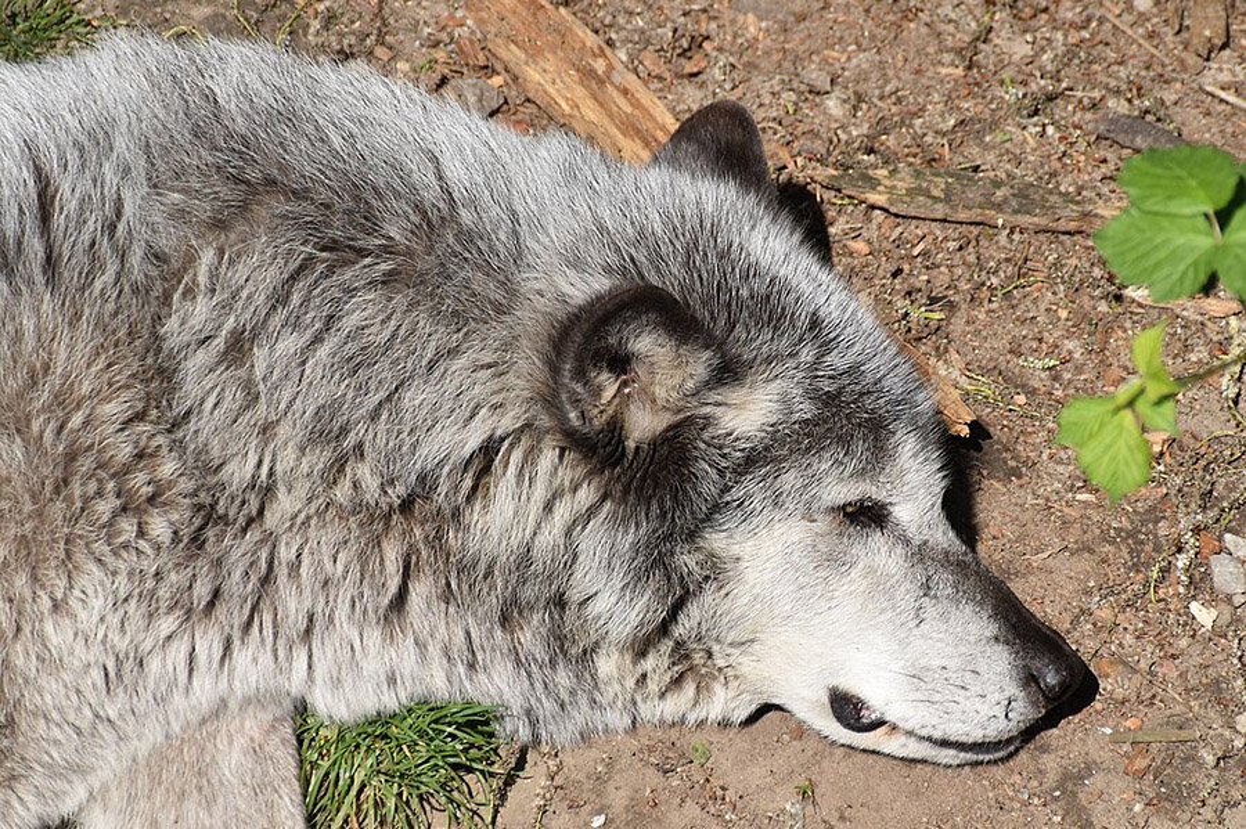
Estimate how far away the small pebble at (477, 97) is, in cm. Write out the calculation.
Edges: (450, 81), (499, 110)
True size ≈ 28.2 cm
Apparent size = √((499 − 450)² + (110 − 81)²) = 57 px
Focal length ≈ 1260 px
Distance = focal length × true size ÷ apparent size = 1260 × 28.2 ÷ 57 = 623.4 cm
